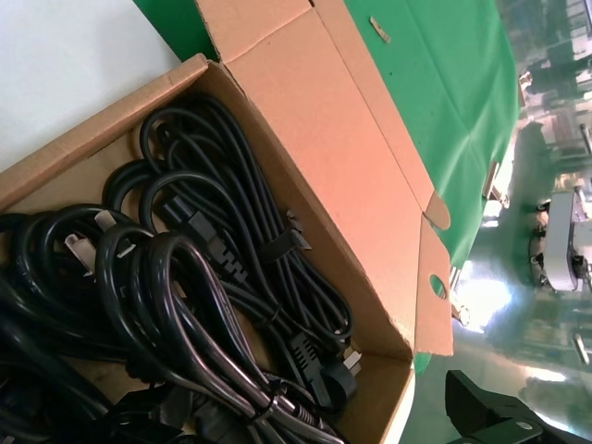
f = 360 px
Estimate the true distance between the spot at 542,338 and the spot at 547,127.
78.7 inches
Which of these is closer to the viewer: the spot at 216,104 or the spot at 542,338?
the spot at 216,104
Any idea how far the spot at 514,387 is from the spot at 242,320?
121.3 inches
